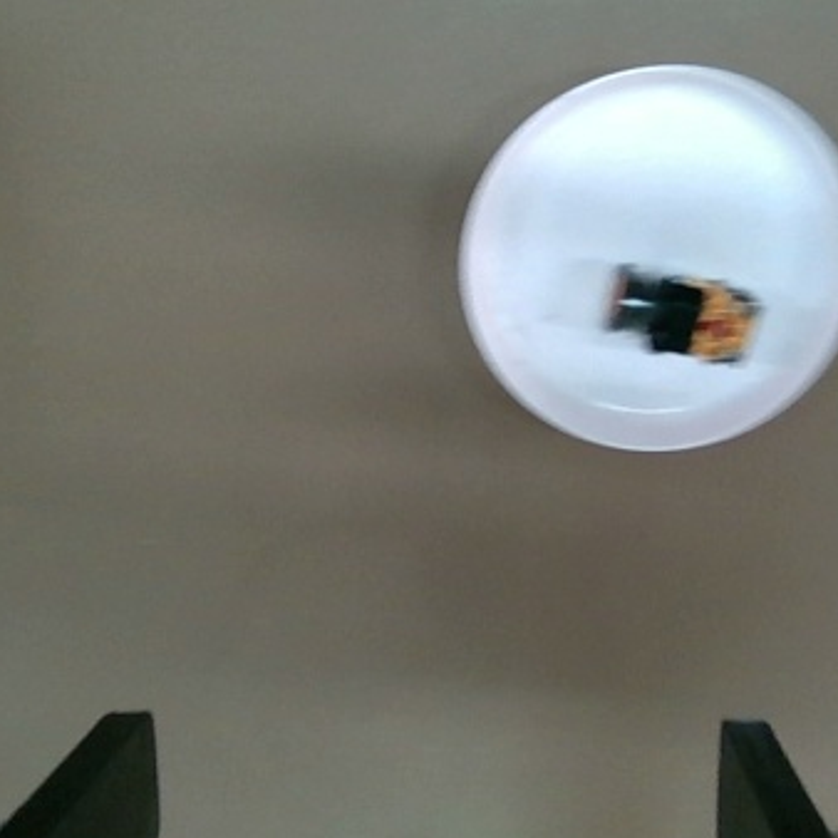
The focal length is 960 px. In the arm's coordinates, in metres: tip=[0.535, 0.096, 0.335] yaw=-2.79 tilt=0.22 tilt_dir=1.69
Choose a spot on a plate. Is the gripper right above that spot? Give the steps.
Plate: at (683, 174)
Where the gripper would land: (512, 303)
Gap right in the image ≈ 0.080 m
Gap up in the image ≈ 0.062 m
Image right, in the arm's axes = (cos(yaw), sin(yaw)) = (cos(-2.79), sin(-2.79)) = (-0.939, -0.344)
Image up, in the arm's axes = (-sin(yaw), cos(yaw)) = (0.344, -0.939)
Move = gap right * image right + gap up * image up = 0.080 * (-0.939, -0.344) + 0.062 * (0.344, -0.939) = (-0.054, -0.086) m
Goal = tip + move = (0.535, 0.096) + (-0.054, -0.086) = (0.481, 0.010) m
Distance to move = sqrt((-0.054)^2 + (-0.086)^2) = 0.102 m
Lined up (within 0.02 m)? 0.102 >= 0.02, so no
